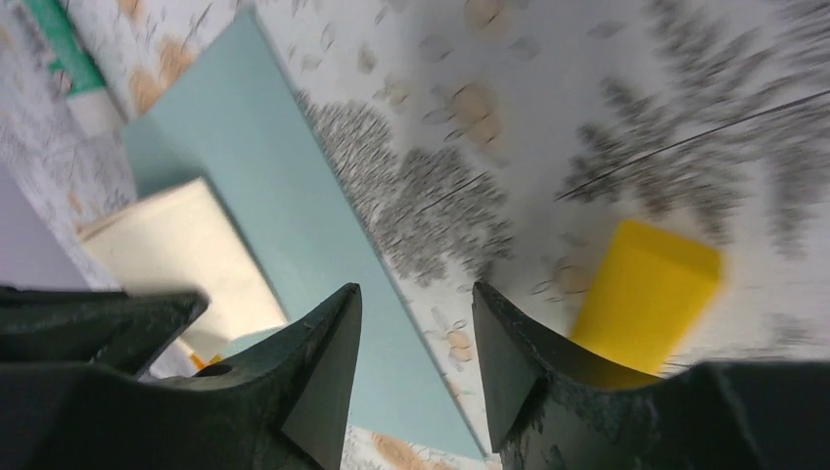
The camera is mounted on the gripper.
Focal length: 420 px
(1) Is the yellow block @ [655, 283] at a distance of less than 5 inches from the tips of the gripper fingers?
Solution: Yes.
